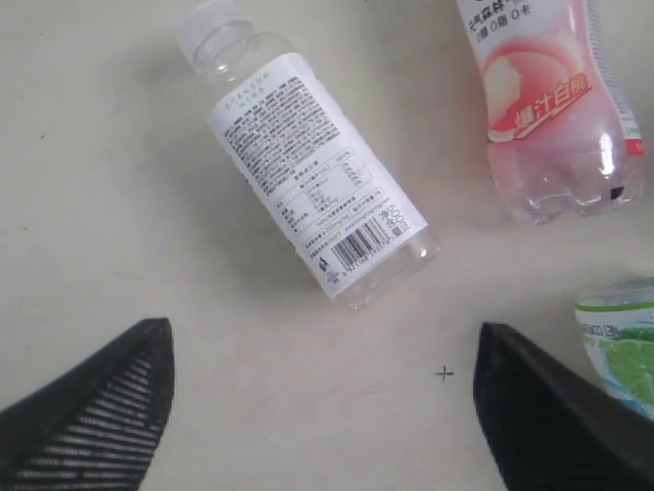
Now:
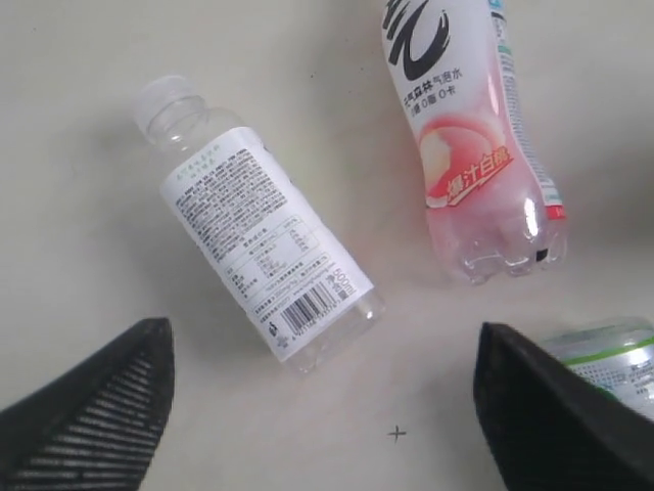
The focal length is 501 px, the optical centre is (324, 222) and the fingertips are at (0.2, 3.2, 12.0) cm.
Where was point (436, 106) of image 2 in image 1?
[507, 29]
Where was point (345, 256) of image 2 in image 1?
[399, 192]
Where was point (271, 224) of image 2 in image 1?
[323, 156]
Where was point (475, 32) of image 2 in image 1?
out of view
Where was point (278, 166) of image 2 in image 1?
[330, 96]
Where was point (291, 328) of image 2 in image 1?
[342, 264]
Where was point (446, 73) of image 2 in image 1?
out of view
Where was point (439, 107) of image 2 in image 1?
[511, 30]
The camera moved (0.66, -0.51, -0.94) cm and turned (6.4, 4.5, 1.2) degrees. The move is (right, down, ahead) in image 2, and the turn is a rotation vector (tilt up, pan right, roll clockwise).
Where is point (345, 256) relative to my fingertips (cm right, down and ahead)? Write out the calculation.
Match in image 1: (399, 192)
Lens distortion: small
With the camera's turn undone = (399, 192) rotated by (-6.4, -4.5, -1.2) degrees = (359, 247)
Shift in x = 359 − 345 = 14 px
Pixels from centre = 359 − 324 = 35 px
Depth = (focal length × move right − pixels from centre × move ahead) ÷ shift = (501 × 0.66 − 35 × (-0.94)) ÷ 14 = (330.66 − (-32.9)) ÷ 14 = 363.56 ÷ 14 = 26.0 cm
Right of the camera = (x − centre x) × depth ÷ focal length = (345 − 324) × 26.0 ÷ 501 = 1.1 cm
Down from the camera = (y − centre y) × depth ÷ focal length = (256 − 222) × 26.0 ÷ 501 = 1.8 cm
Offset = (right, down, depth) − fingertips = (1.1, 1.8, 26.0) − (0.2, 3.2, 12.0) = (0.9, -1.4, 14.0) cm
Would the fingertips close on that exact spot? no
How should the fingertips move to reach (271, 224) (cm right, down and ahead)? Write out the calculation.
Match in image 1: (323, 156)
Lens distortion: small
With the camera's turn undone = (323, 156) rotated by (-6.4, -4.5, -1.2) degrees = (283, 213)
Shift in x = 283 − 271 = 12 px
Pixels from centre = 283 − 324 = -41 px
Depth = (focal length × move right − pixels from centre × move ahead) ÷ shift = (501 × 0.66 − (-41) × (-0.94)) ÷ 12 = (330.66 − 38.54) ÷ 12 = 292.12 ÷ 12 = 24.3 cm
Right of the camera = (x − centre x) × depth ÷ focal length = (271 − 324) × 24.3 ÷ 501 = -2.6 cm
Down from the camera = (y − centre y) × depth ÷ focal length = (224 − 222) × 24.3 ÷ 501 = 0.1 cm
Offset = (right, down, depth) − fingertips = (-2.6, 0.1, 24.3) − (0.2, 3.2, 12.0) = (-2.8, -3.1, 12.3) cm
Would the fingertips close on that exact spot? no
